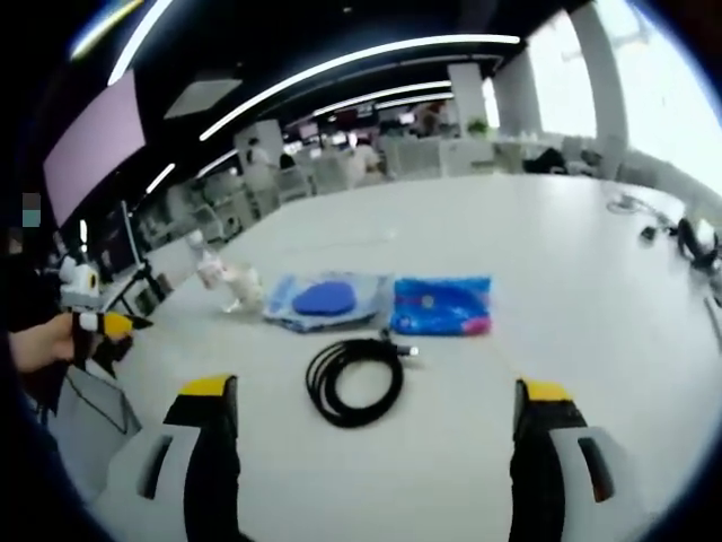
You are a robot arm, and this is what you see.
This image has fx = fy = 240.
pixel column 287, row 372 camera depth (cm) = 28
the desk seen at column 564, row 294 distance from lens (cm) = 27
the blue packet seen at column 441, row 305 distance to camera (cm) = 30
